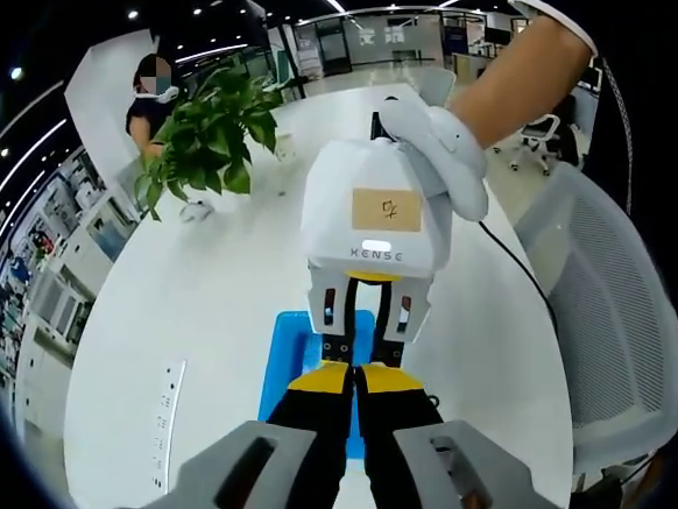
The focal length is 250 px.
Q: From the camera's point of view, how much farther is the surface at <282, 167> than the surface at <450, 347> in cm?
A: 42.1 centimeters.
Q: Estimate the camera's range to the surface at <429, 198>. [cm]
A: 9.3 centimeters.
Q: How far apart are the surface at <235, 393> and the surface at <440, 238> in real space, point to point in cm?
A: 33.5 centimeters.
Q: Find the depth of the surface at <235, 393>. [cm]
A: 28.5 centimeters.
